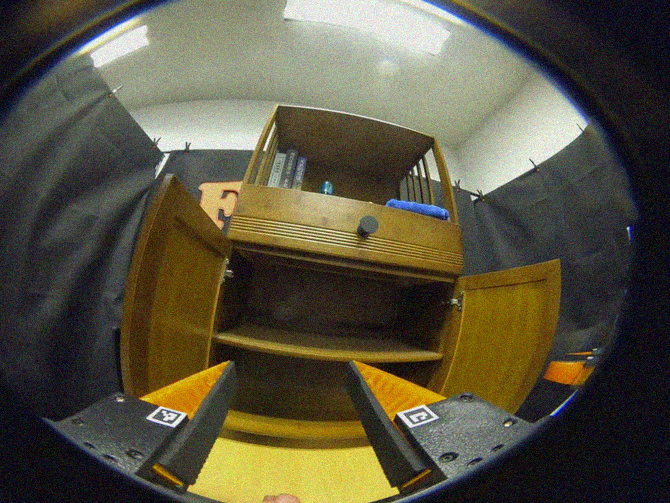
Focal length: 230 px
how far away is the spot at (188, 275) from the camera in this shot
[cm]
23.9
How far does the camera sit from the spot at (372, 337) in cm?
73.4
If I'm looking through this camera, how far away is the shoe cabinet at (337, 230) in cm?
45.8
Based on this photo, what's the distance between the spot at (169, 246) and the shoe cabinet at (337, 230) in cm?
33.0
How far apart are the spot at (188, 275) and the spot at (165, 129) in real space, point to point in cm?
216.4
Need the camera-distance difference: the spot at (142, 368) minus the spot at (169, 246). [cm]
-5.9
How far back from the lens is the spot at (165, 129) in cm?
131.3
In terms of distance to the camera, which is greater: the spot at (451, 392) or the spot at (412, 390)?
spot at (451, 392)
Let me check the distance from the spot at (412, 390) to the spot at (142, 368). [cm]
22.0
